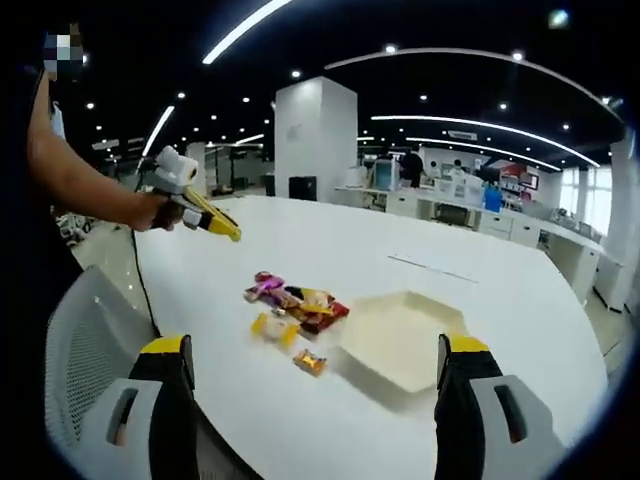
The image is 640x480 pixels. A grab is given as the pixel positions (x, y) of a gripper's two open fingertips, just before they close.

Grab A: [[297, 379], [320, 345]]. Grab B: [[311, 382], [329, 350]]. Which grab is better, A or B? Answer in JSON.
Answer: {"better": "A", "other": "blocked"}

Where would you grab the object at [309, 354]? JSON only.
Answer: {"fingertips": [[299, 371], [319, 352]]}

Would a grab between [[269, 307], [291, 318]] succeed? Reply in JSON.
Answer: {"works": true}

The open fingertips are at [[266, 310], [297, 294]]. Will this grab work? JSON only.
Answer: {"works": true}

